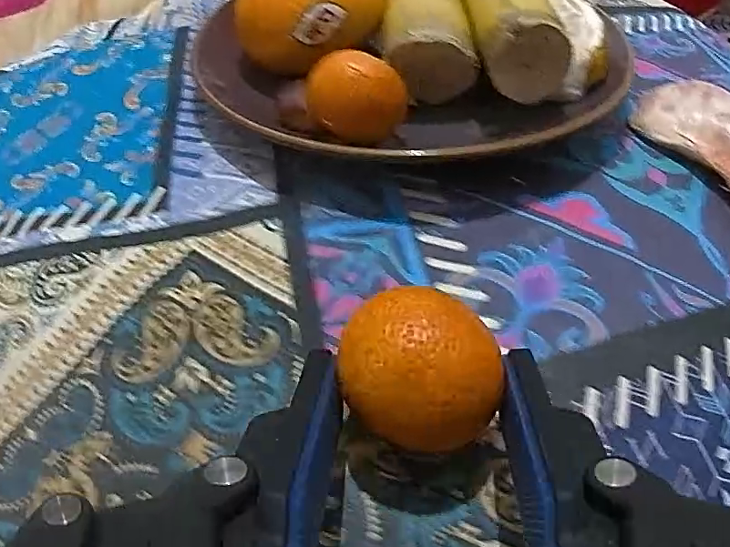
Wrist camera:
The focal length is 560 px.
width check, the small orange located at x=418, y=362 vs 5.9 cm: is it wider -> No
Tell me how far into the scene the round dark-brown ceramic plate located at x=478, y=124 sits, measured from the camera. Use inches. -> 8.1 in
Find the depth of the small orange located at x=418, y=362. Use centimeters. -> 10.4 cm
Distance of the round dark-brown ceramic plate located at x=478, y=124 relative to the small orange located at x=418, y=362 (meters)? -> 0.123 m
